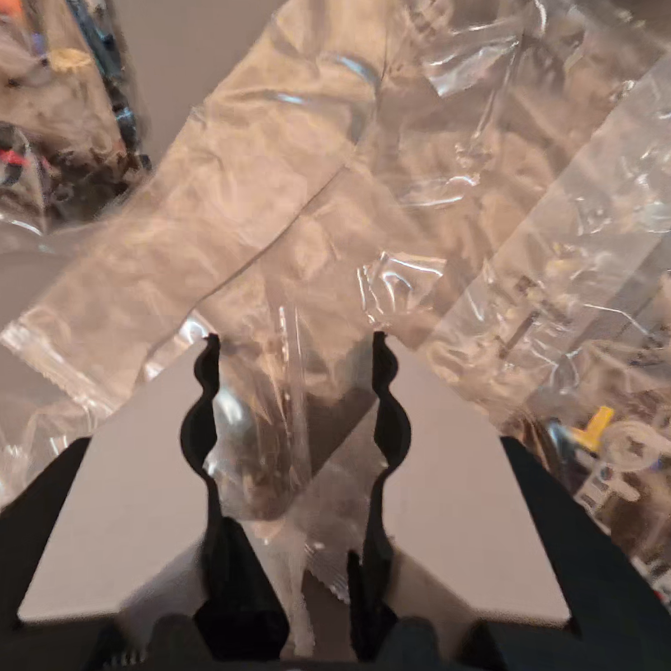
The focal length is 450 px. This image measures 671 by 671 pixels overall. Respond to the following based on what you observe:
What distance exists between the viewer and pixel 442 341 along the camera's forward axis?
0.163 m

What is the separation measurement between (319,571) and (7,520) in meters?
0.115

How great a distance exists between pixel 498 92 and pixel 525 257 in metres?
0.056

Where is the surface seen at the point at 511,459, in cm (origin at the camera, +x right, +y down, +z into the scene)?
(3.3, 2.5, 8.7)

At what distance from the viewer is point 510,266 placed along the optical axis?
0.543 ft

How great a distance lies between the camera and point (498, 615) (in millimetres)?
59

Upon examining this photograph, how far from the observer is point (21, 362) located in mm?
149

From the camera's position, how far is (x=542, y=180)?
0.168 metres

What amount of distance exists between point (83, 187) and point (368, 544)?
0.143 meters

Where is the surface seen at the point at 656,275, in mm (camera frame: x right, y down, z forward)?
(109, -18, 168)

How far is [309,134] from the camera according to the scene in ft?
0.529

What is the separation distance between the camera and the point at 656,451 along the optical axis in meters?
0.165

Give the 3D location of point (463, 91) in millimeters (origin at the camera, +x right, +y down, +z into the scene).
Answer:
(42, -80, 167)

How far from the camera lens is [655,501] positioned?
16.3 centimetres

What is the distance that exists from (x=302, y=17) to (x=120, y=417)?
147 millimetres

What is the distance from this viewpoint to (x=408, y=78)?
6.55 inches
